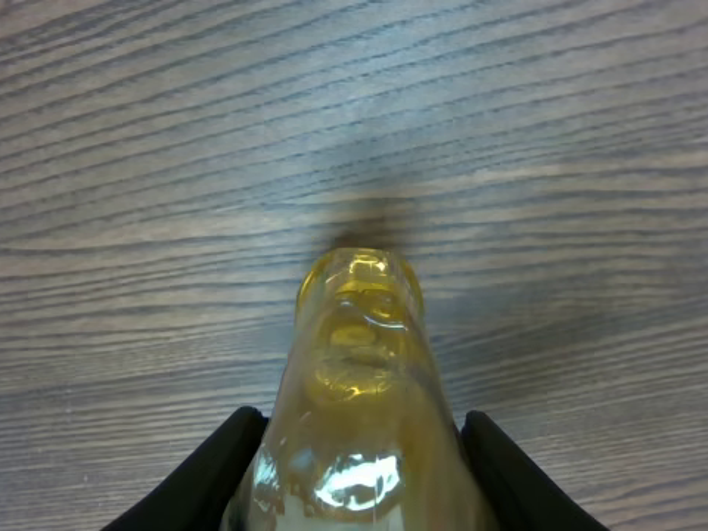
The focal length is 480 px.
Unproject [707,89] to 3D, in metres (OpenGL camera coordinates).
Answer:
(0.151, 0.075, -0.201)

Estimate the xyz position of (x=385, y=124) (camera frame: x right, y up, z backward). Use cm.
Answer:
(1.4, 6.1, -20.9)

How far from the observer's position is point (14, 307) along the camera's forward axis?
231mm

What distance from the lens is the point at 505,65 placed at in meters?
0.20

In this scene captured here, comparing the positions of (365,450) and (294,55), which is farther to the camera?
(294,55)

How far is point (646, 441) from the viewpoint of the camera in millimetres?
234

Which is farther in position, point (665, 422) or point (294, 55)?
point (665, 422)

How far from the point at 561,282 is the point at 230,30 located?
0.18 meters

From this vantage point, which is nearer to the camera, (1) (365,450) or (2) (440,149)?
(1) (365,450)

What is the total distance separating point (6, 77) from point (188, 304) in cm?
12.7

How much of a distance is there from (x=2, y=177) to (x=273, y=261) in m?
0.13

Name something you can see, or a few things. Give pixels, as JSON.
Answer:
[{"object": "bottle", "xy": [359, 369]}]

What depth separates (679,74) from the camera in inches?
7.90

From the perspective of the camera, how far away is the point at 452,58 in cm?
20.3

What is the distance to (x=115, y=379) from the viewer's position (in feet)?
0.78

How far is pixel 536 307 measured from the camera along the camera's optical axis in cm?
22.2

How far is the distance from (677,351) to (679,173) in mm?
84

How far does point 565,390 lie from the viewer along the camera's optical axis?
9.05 inches
